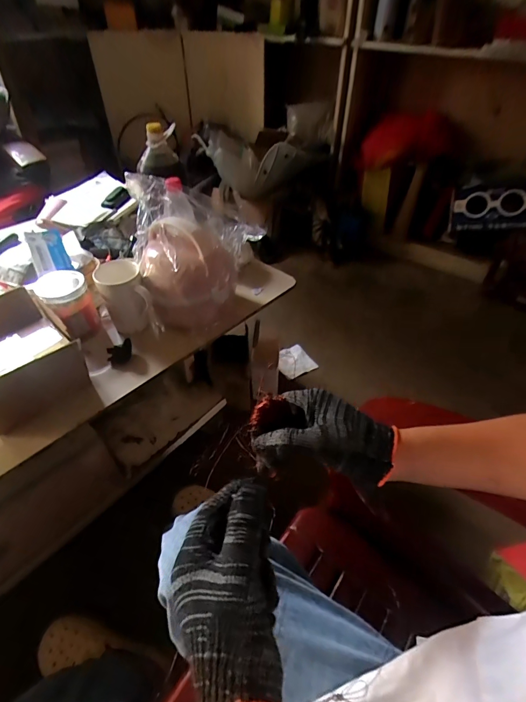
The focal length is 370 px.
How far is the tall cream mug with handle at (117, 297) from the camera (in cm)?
69.2
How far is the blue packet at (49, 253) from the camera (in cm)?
71.0
